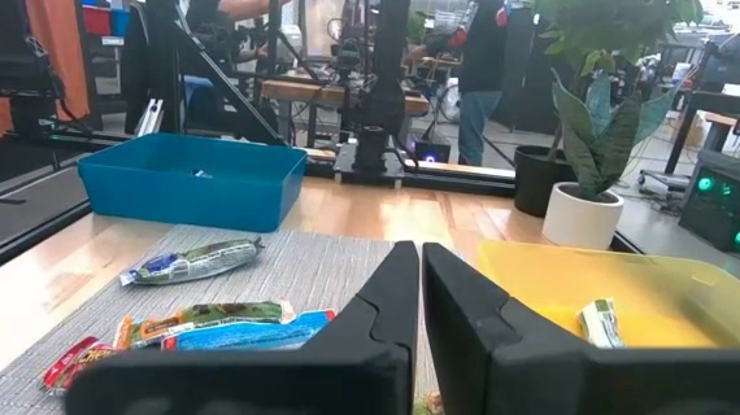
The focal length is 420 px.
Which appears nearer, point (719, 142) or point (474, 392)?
point (474, 392)

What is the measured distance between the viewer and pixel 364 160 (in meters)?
0.76

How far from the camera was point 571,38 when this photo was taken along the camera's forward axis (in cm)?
57.5

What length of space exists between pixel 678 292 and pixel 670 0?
382 millimetres

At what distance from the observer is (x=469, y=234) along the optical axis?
23.37 inches

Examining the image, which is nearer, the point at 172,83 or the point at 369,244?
the point at 369,244

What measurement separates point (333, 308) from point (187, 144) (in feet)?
1.41

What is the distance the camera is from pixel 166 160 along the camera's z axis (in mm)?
683

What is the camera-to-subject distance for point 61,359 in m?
0.29

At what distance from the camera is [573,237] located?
22.55 inches

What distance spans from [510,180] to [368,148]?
27.8cm

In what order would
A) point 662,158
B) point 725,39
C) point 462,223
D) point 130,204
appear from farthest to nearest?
point 662,158 → point 725,39 → point 462,223 → point 130,204

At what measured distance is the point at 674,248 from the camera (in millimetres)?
2554

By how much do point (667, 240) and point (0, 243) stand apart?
3.21 meters

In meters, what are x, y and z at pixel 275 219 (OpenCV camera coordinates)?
(-0.117, 0.015, 0.529)

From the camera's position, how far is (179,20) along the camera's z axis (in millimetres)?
693

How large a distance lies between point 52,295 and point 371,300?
1.370ft

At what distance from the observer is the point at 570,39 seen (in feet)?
1.89

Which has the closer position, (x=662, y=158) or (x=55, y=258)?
(x=55, y=258)

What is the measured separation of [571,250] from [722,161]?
3.23 m

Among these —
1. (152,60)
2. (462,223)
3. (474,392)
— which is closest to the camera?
(474,392)

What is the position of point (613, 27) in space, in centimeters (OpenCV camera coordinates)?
(33.3, -24.6, 55.5)

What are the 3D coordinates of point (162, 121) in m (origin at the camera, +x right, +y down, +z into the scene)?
(-0.364, -0.153, 0.748)
